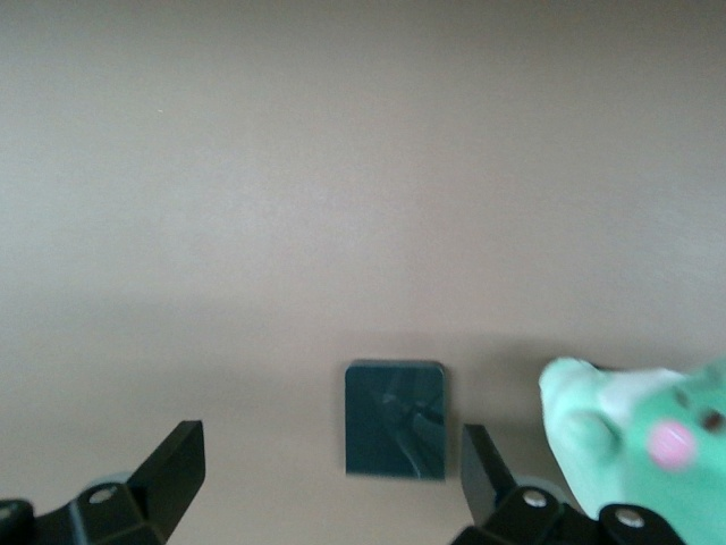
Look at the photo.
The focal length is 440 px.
Is the tool tip left of the green dinosaur plush at column 636, row 437? Answer: Yes
How far vertically does the green dinosaur plush at column 636, row 437 sit from the gripper's forward line, in the gripper's own frame, in meters? Positive means up. Answer: -0.008
if the hand moves 0.02 m straight ahead, does it still fall short of the green dinosaur plush at column 636, row 437 Answer: No
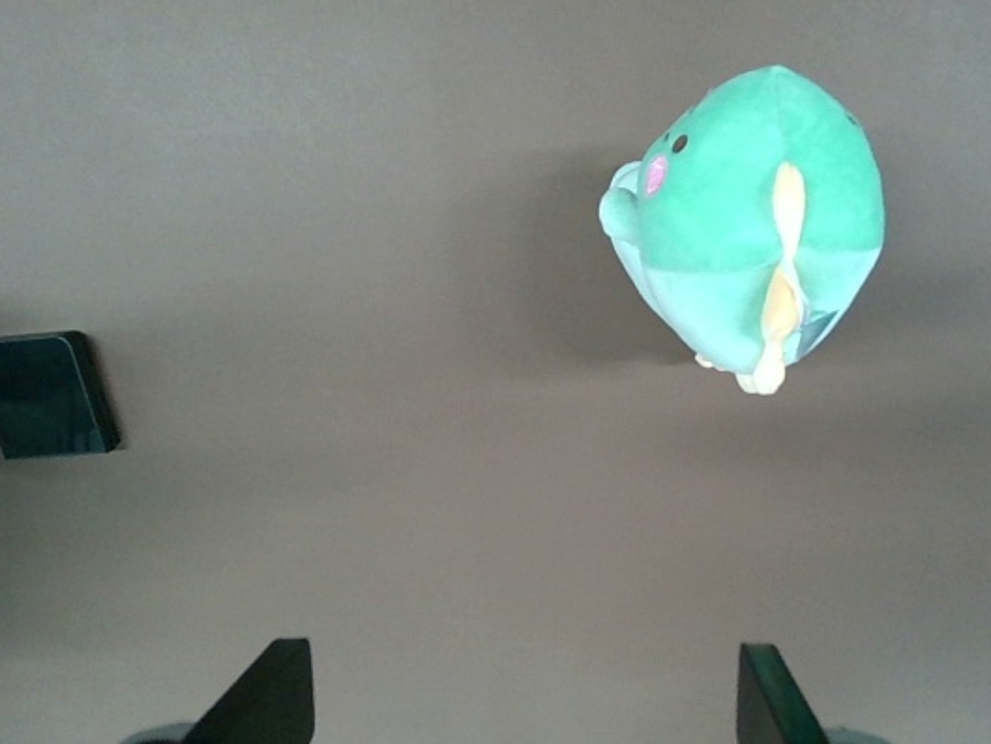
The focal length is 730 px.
Is the tool tip left of the green dinosaur plush at column 744, row 225? Answer: Yes
How far vertically does the green dinosaur plush at column 744, row 225 sit from the gripper's forward line, in the gripper's own frame, in meters? Use signs: + is up. Answer: 0.111
if the hand moves 0.2 m straight ahead, does it still fall short of the green dinosaur plush at column 744, row 225 Answer: No
